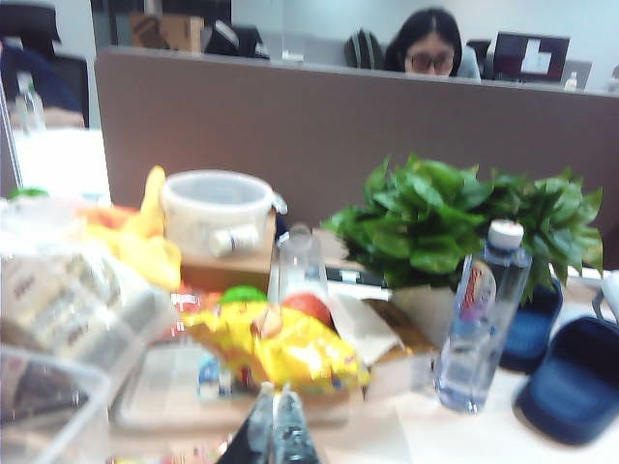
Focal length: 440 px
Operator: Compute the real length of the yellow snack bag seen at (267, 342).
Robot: Approximately 16.4 centimeters
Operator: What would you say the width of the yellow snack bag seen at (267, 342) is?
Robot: Approximately 7.9 centimeters
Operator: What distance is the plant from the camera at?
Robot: Approximately 46.7 centimeters
